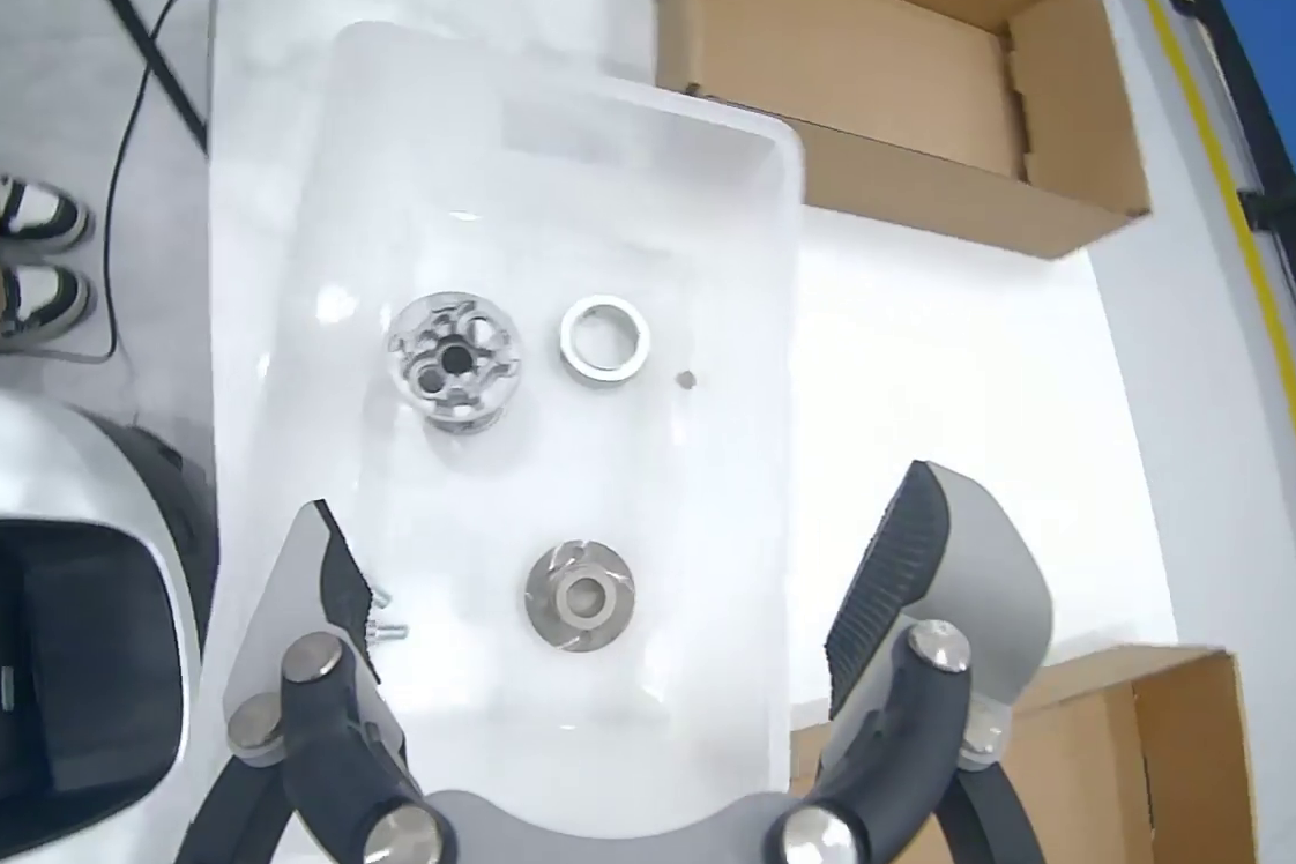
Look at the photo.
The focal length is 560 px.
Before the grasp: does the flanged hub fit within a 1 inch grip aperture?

No

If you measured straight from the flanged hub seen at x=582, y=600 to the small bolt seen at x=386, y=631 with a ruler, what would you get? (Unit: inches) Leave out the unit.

3.6

